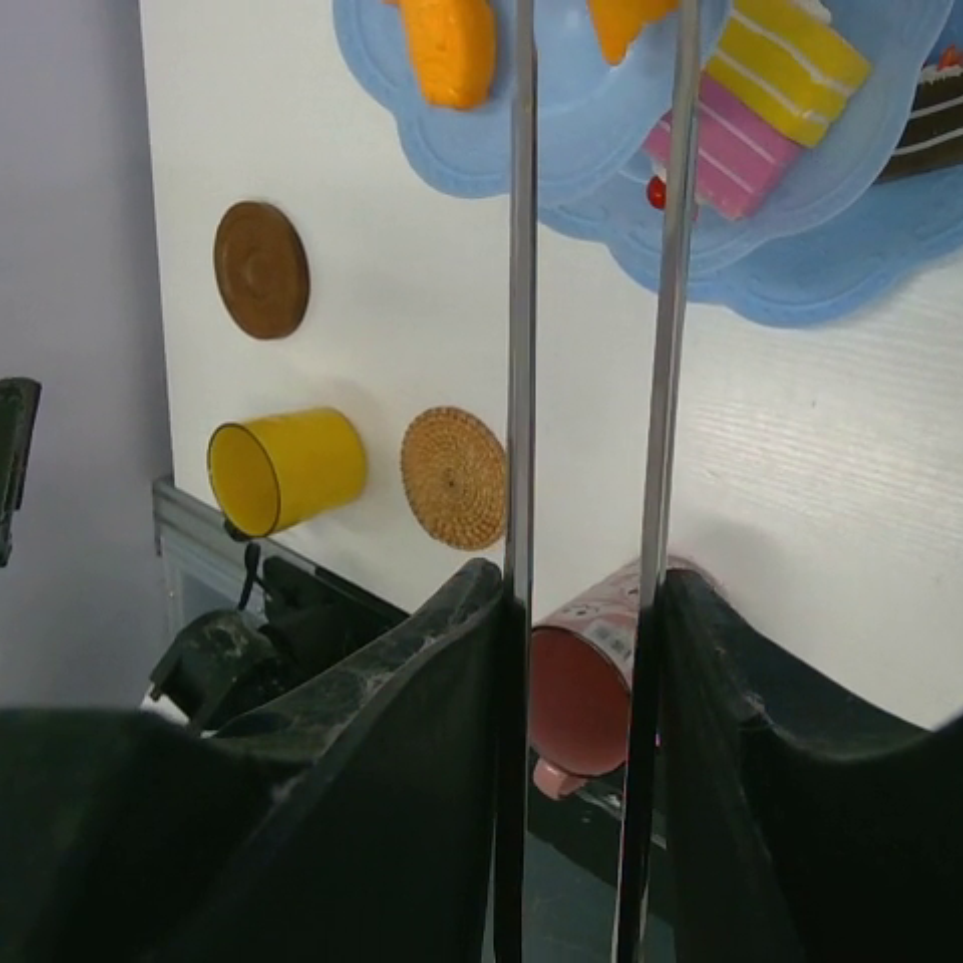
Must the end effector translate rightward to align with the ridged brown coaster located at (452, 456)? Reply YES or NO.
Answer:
NO
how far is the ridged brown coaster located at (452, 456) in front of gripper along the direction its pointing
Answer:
approx. 11.6 inches
